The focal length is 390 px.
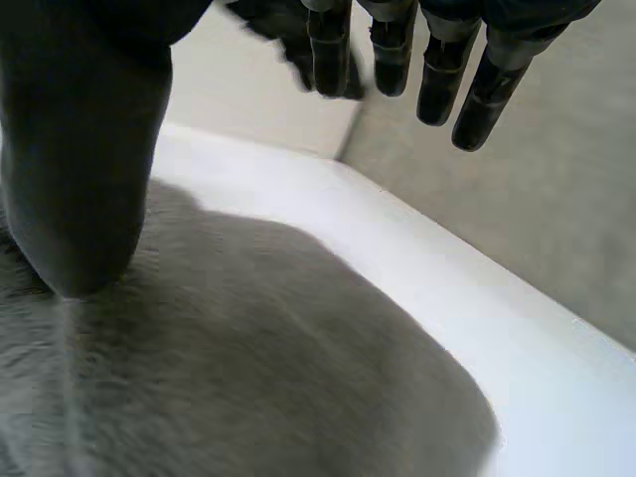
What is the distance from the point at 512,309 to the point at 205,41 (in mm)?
628

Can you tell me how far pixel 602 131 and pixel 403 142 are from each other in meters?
0.362

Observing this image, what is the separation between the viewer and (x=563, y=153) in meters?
0.609

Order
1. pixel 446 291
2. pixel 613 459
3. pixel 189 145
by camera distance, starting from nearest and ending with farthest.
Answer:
pixel 613 459
pixel 446 291
pixel 189 145

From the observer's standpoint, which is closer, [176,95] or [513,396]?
[513,396]

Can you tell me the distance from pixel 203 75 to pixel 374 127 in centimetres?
40.7

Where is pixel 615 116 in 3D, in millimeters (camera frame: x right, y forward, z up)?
(436, 561, 172)

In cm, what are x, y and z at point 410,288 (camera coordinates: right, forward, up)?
(11.4, 46.2, -6.3)

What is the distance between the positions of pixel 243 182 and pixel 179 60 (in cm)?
25.0

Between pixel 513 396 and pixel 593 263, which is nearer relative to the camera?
pixel 513 396

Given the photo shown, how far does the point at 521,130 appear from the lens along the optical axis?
0.660 metres

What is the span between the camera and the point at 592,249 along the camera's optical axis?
57.4 cm

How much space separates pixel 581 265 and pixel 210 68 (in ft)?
2.241

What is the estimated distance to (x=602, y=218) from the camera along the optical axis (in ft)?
1.858

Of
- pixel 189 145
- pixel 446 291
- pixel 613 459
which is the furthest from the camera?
pixel 189 145

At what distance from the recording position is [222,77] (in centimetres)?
70.3

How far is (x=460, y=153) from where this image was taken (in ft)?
2.438

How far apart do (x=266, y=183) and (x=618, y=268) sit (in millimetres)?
524

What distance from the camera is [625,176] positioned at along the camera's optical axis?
1.799ft

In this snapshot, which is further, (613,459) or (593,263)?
(593,263)

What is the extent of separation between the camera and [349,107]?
921 mm

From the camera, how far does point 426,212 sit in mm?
792

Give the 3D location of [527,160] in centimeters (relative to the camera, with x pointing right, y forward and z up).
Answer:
(35.6, 65.1, 12.5)
